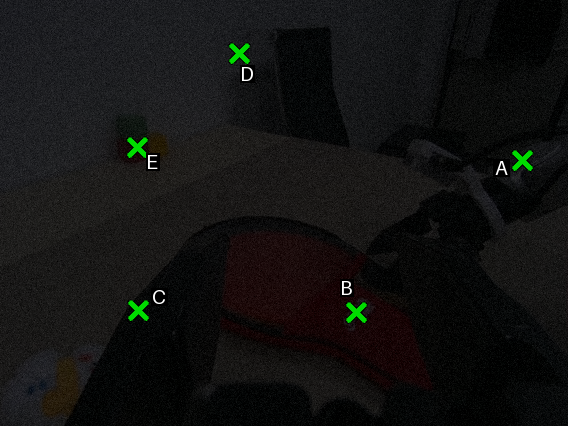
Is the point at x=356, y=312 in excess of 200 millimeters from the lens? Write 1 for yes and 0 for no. 1
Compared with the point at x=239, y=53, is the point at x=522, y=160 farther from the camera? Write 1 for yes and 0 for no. 0
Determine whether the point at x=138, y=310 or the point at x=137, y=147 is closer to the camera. the point at x=138, y=310
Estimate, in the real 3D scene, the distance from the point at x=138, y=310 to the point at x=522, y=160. approximately 370 millimeters
